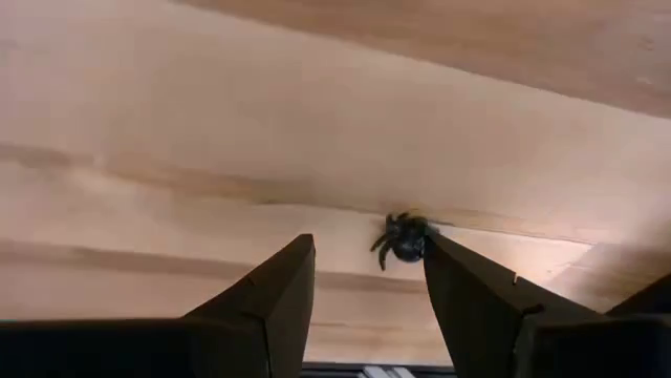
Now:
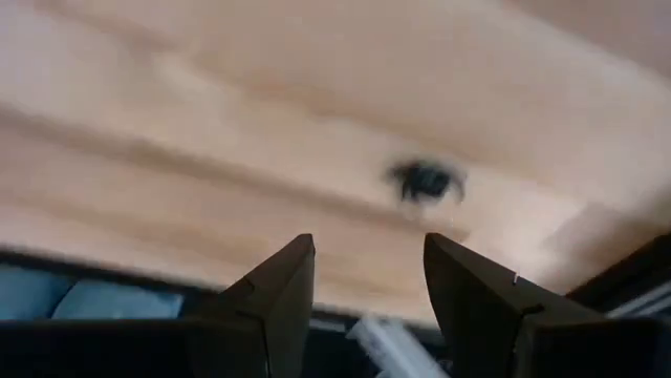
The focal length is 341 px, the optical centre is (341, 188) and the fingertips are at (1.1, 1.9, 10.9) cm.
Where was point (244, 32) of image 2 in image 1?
[153, 135]
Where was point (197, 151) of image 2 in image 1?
[130, 249]
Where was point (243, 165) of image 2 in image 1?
[186, 254]
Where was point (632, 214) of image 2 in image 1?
[635, 245]
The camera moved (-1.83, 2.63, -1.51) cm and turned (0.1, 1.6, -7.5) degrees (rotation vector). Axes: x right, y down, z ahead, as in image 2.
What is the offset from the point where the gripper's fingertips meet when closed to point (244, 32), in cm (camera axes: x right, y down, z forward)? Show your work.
Match in image 1: (153, 135)
Lens distortion: small
With the camera's turn undone = (153, 135) rotated by (-0.1, -1.6, 7.5) degrees = (149, 110)
Parallax in x = 149 - 244 = -95 px
Pixels from centre = 149 - 341 = -192 px
Depth = (focal length * move right - pixels from centre * move ahead) / parallax = (341 * (-1.83) - (-192) * (-1.51)) / (-95) = (-624.03 - 289.92) / (-95) = -913.95 / (-95) = 9.6 cm
Right of the camera = (x - centre x) * depth / focal length = (244 - 341) * 9.6 / 341 = -2.7 cm
Down from the camera = (y - centre y) * depth / focal length = (32 - 188) * 9.6 / 341 = -4.4 cm
From the fingertips = (right, down, depth) - fingertips = (-2.7, -4.4, 9.6) - (1.1, 1.9, 10.9) = (-3.8, -6.3, -1.3) cm
Would closing now pinch that exact spot? no
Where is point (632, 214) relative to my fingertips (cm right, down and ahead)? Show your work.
Match in image 1: (635, 245)
Lens distortion: small
With the camera's turn undone = (635, 245) rotated by (-0.1, -1.6, 7.5) degrees = (609, 281)
Parallax in y = 281 - 214 = 67 px
Pixels from centre = 281 - 188 = 93 px
Depth = (focal length * move down - pixels from centre * move ahead) / parallax = (341 * 2.63 - 93 * (-1.51)) / 67 = (896.83 - (-140.43)) / 67 = 1037.26 / 67 = 15.5 cm
Right of the camera: about 13.4 cm
Down from the camera: about 1.2 cm
From the fingertips = (right, down, depth) - fingertips = (13.4, 1.2, 15.5) - (1.1, 1.9, 10.9) = (12.3, -0.7, 4.6) cm
Would closing now pinch that exact spot? no
